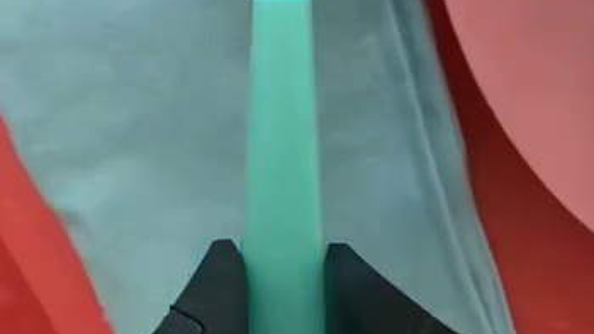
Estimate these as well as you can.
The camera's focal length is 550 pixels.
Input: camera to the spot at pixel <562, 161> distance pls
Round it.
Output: 13 centimetres
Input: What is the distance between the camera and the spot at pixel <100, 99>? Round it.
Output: 15 centimetres
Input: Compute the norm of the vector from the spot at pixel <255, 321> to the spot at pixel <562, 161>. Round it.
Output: 8 centimetres
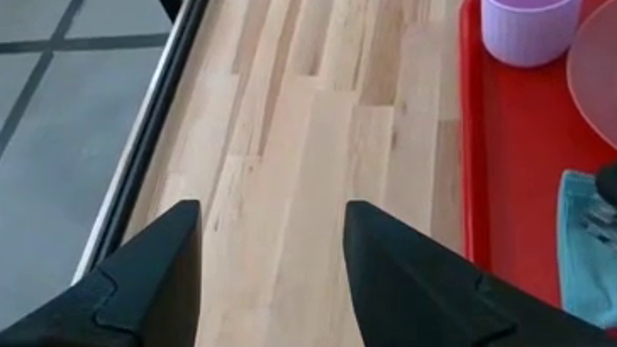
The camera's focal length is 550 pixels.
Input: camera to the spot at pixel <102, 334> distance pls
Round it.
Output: 6 centimetres
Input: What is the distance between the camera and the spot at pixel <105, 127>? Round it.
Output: 189 centimetres
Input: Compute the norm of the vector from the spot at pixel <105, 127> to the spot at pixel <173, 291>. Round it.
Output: 196 centimetres
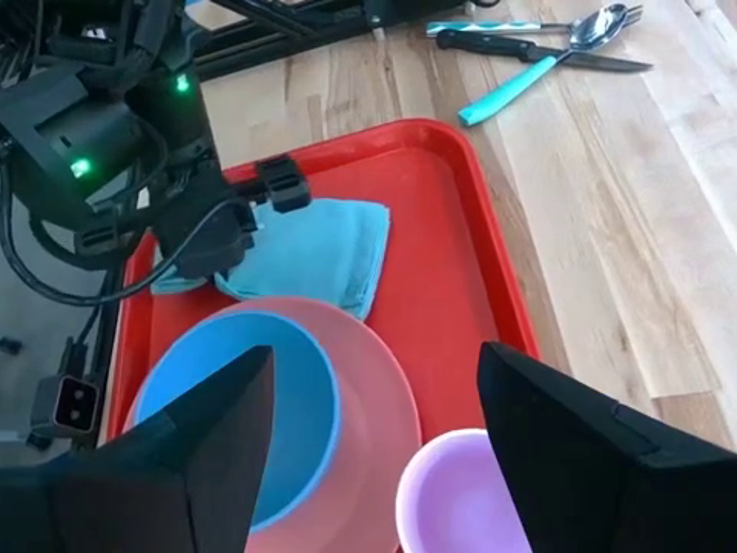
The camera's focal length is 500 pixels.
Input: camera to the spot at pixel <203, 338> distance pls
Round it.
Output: 38 centimetres
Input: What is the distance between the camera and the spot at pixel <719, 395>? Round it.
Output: 35 centimetres
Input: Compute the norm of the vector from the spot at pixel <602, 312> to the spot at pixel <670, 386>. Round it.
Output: 7 centimetres
